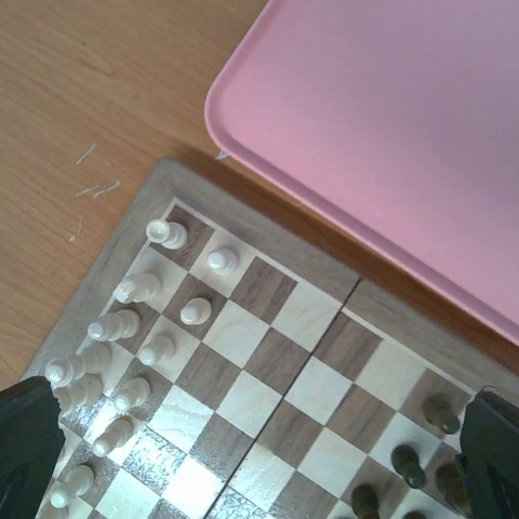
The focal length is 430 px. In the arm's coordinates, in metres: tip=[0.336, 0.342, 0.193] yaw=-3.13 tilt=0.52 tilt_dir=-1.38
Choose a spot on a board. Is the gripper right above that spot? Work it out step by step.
Board: at (283, 402)
Going straight down, the gripper lands at: (290, 332)
Error right in the picture: about -0.003 m
Error up in the picture: about -0.041 m
Picture right, in the arm's axes = (cos(yaw), sin(yaw)) = (cos(-3.13), sin(-3.13)) = (-1.000, -0.012)
Picture up, in the arm's axes = (-sin(yaw), cos(yaw)) = (0.012, -1.000)
Move = error right * picture right + error up * picture up = -0.003 * (-1.000, -0.012) + (-0.041) * (0.012, -1.000) = (0.003, 0.041) m
New position = tip + move = (0.336, 0.342) + (0.003, 0.041) = (0.339, 0.383) m
Distance to move = sqrt(0.003^2 + 0.041^2) = 0.041 m
Lined up (within 0.02 m)? 0.041 >= 0.02, so no
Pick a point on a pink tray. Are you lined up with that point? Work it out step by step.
Pink tray: at (437, 127)
Going straight down, the gripper lands at: (290, 332)
Error right in the picture: about 0.092 m
Error up in the picture: about 0.130 m
Picture right, in the arm's axes = (cos(yaw), sin(yaw)) = (cos(-3.13), sin(-3.13)) = (-1.000, -0.012)
Picture up, in the arm's axes = (-sin(yaw), cos(yaw)) = (0.012, -1.000)
Move = error right * picture right + error up * picture up = 0.092 * (-1.000, -0.012) + 0.130 * (0.012, -1.000) = (-0.090, -0.131) m
New position = tip + move = (0.336, 0.342) + (-0.090, -0.131) = (0.246, 0.211) m
Distance to move = sqrt((-0.090)^2 + (-0.131)^2) = 0.159 m
Lined up (within 0.02 m)? 0.159 >= 0.02, so no
